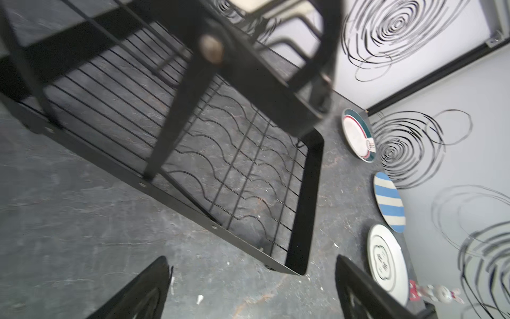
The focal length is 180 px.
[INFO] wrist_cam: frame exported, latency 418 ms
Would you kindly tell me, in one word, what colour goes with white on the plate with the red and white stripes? Blue
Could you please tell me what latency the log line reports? 418 ms
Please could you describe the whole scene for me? A black wire rack stands empty on a grey, worn-looking surface. To its right, several plates lie near a pale wall or panel decorated with dark scribbled swirls. The dark tips of a gripper can be seen along the bottom edge.
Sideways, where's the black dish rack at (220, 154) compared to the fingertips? 5.6 centimetres to the left
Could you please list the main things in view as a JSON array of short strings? ["black wire rack", "blue and white striped plate", "white plate", "plate with a coloured rim", "grey surface", "pale wall with dark swirls", "dark gripper fingers"]
